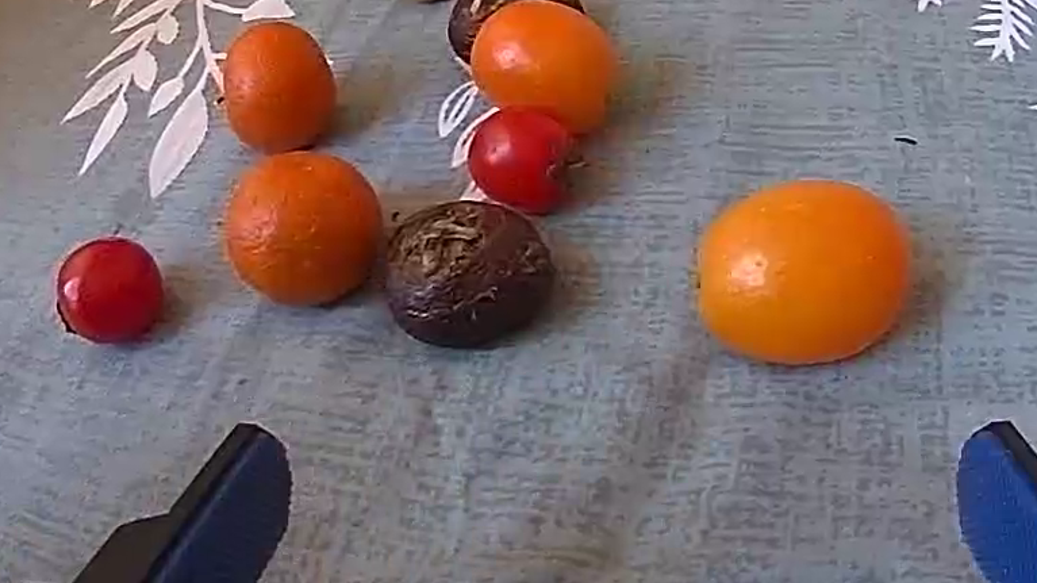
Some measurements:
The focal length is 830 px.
Q: Jaw opening for the large orange near (807, 263) in centimeters?
A: 4.2 cm
Q: To grasp the smooth oval orange near (537, 56), what opening width is needed in centimeters?
A: 3.9 cm
Q: Is it the smooth oval orange near (537, 56) or the large orange near (807, 263) that's farther from the camera?
A: The smooth oval orange
